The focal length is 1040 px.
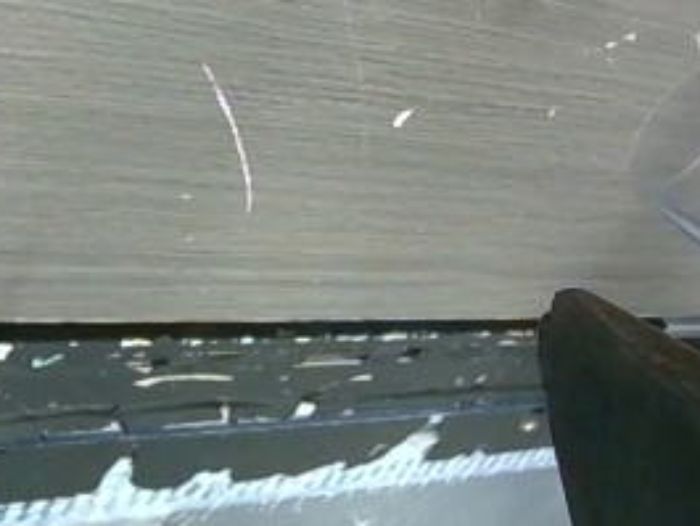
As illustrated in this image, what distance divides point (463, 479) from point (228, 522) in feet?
0.548

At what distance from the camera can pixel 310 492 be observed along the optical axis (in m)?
0.594

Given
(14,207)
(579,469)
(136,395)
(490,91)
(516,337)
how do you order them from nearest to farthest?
(579,469)
(14,207)
(490,91)
(136,395)
(516,337)

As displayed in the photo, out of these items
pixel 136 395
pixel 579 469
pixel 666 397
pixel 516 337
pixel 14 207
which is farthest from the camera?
pixel 516 337

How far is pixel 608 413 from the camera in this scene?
126 mm

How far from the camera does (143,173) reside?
14.77 inches

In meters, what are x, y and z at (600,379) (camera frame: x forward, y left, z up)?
(0.129, -0.030, -0.014)

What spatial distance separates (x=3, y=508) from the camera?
1.555 feet

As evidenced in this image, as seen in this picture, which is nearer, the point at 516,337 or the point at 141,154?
the point at 141,154

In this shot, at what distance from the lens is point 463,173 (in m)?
0.461

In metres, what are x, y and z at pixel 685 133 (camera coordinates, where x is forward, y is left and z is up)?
(0.513, -0.162, 0.063)

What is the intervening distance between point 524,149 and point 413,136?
0.213 ft

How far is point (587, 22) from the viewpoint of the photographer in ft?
1.406

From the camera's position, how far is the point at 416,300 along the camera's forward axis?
1.684 ft

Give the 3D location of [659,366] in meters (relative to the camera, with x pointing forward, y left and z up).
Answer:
(0.113, -0.032, -0.011)

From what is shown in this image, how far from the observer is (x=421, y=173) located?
0.447 metres

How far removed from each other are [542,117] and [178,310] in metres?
0.179

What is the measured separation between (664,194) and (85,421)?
12.17 inches

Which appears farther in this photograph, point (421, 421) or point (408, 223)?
point (421, 421)

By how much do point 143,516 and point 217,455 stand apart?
52 mm

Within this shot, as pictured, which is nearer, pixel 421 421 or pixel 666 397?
pixel 666 397

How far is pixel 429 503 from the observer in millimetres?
672

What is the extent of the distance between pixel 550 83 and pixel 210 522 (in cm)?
29.4
